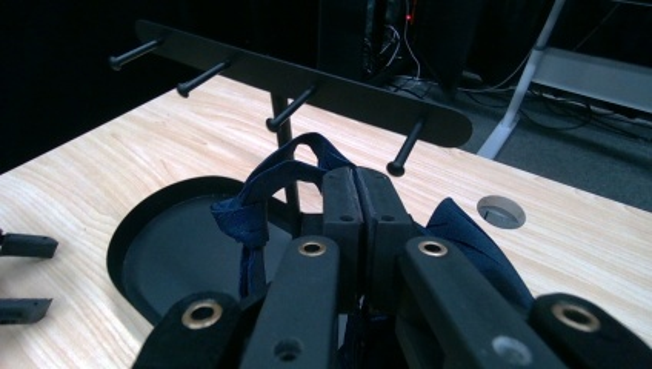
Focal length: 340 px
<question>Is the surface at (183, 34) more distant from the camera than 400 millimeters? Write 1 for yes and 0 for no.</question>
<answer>0</answer>
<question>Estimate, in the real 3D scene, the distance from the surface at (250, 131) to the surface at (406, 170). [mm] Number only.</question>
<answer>229</answer>
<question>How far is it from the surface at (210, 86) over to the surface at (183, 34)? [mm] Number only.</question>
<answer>386</answer>
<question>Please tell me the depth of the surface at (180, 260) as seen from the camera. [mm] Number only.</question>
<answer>328</answer>
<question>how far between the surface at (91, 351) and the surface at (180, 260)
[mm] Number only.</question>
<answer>97</answer>
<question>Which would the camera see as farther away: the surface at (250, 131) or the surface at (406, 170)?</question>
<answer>surface at (250, 131)</answer>
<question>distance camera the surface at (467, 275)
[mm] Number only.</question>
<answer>62</answer>
